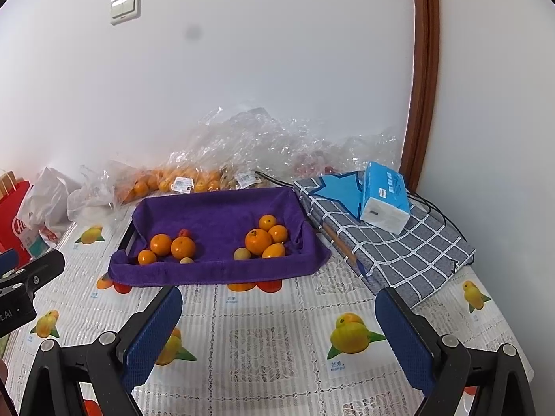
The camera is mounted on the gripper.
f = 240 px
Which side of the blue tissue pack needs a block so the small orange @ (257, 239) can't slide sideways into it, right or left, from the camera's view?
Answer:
left
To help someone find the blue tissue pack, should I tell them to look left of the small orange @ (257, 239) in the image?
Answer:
no
